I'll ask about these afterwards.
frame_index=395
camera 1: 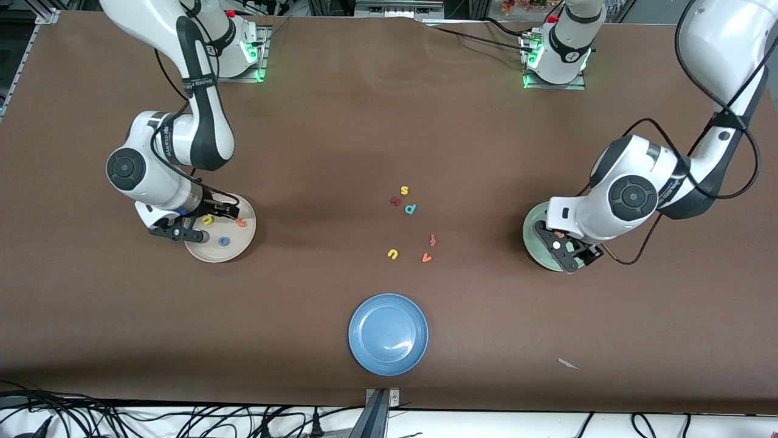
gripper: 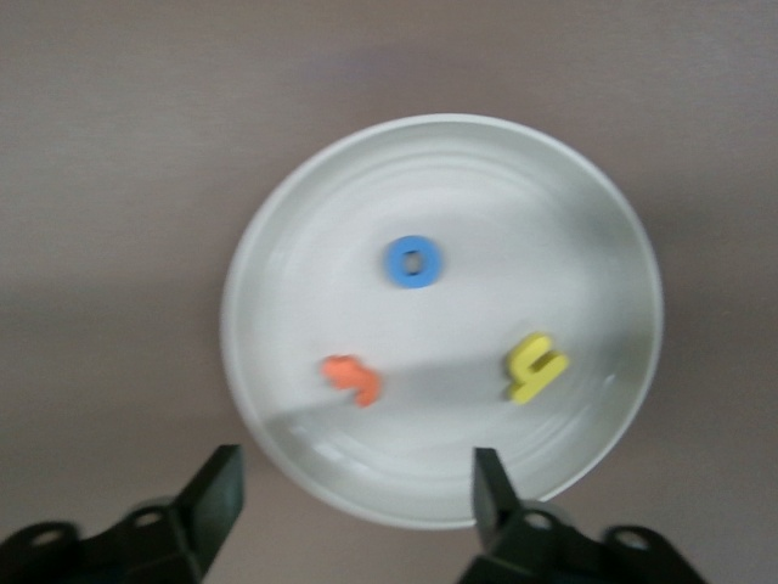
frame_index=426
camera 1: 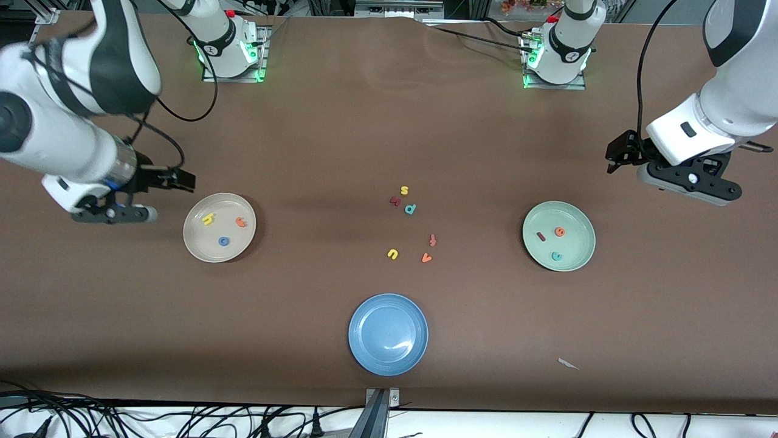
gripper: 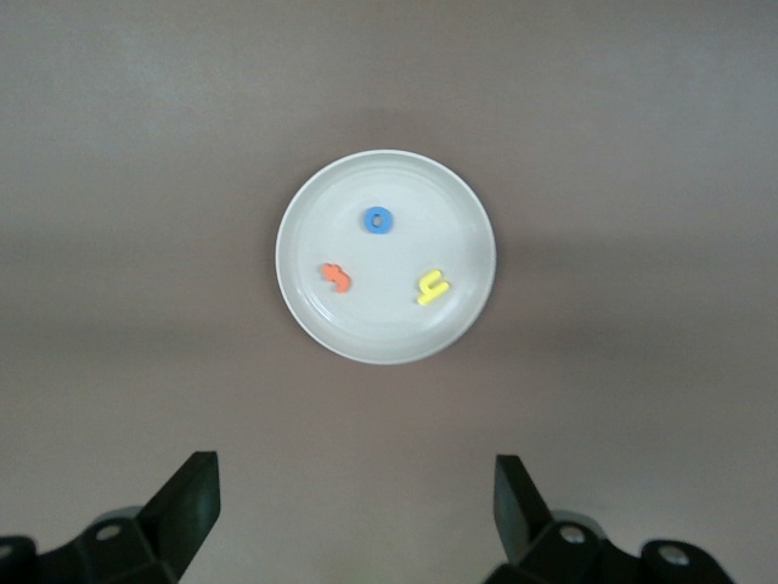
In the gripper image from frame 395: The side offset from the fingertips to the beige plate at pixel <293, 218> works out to 3 cm to the left.
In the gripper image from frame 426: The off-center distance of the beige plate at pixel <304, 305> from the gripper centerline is 7 cm to the left.
